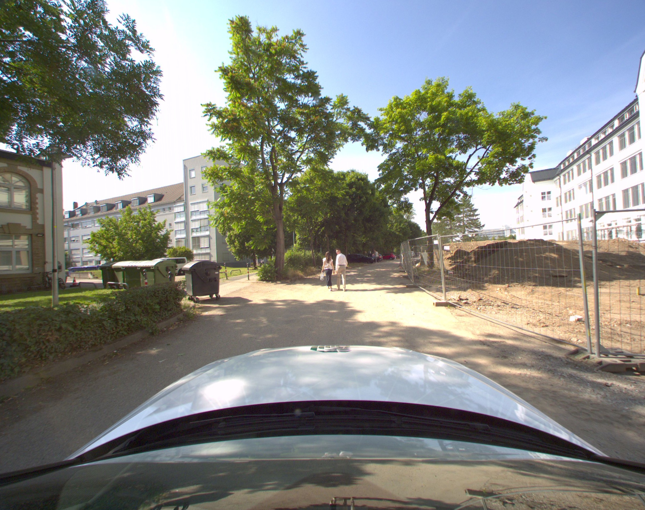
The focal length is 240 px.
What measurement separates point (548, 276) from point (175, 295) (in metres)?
14.5

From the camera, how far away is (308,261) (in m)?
21.3

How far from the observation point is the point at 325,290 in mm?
10234

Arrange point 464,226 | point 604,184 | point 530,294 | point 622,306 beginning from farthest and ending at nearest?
point 464,226, point 604,184, point 530,294, point 622,306

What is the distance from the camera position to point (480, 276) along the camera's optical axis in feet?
40.0

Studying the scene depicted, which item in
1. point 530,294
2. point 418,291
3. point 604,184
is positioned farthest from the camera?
point 604,184

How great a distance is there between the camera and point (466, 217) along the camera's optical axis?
65264 millimetres

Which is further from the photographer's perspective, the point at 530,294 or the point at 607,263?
the point at 607,263

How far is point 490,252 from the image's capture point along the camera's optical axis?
50.9 ft

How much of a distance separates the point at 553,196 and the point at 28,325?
79.2 meters

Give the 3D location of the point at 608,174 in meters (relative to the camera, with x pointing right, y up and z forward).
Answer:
(42.97, 11.82, 36.83)

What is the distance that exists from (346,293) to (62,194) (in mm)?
19279

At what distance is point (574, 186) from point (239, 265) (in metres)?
67.2

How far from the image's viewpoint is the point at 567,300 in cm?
658

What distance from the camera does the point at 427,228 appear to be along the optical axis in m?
14.6

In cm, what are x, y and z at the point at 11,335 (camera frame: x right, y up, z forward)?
(-379, -96, 289)

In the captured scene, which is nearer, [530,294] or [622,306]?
[622,306]

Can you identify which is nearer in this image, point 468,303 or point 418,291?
point 468,303

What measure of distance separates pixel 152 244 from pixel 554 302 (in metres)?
37.2

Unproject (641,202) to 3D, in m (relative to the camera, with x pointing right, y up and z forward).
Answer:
(40.06, 6.41, 30.77)

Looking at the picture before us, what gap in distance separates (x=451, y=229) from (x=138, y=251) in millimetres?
69925

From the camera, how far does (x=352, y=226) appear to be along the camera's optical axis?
28.1m

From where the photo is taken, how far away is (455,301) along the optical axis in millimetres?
6611
